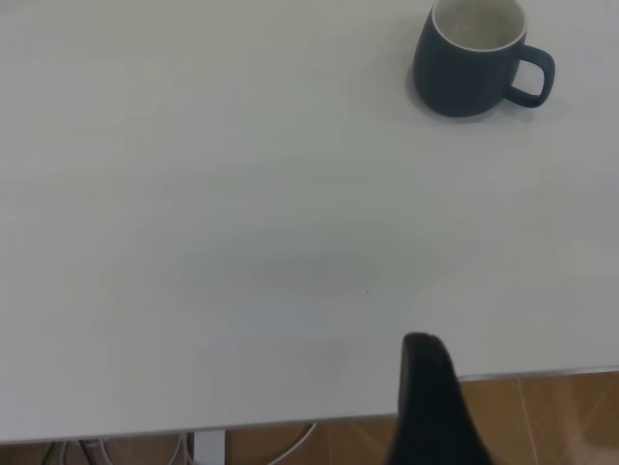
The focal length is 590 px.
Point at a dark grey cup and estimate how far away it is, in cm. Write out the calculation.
Location: (470, 59)
Edges: (414, 58), (552, 58)
Size in the image = 552 - 414 = 138 px
Real size ≈ 10.9 cm
Distance from the camera = focal length × real size / size in the image = 590 × 10.9 / 138 = 46.6 cm
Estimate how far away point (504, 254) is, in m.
0.461
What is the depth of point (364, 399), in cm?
41.4
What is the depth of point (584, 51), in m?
0.547
